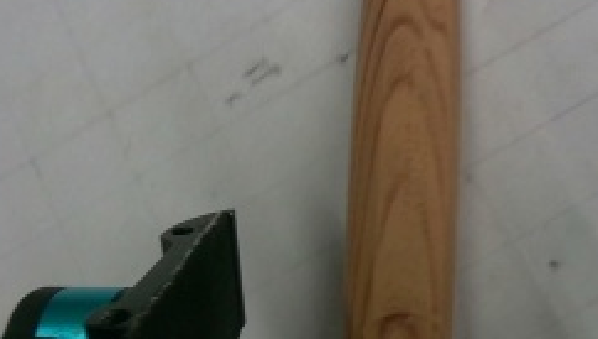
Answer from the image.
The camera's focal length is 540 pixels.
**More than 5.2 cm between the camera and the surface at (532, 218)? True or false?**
true

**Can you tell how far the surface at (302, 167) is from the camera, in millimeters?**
approx. 124 mm

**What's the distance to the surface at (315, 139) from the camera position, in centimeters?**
approx. 12.4 cm

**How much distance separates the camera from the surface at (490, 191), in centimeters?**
approx. 11.2 cm

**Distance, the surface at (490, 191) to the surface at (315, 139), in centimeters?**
approx. 4.1 cm

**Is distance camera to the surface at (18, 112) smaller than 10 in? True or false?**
true

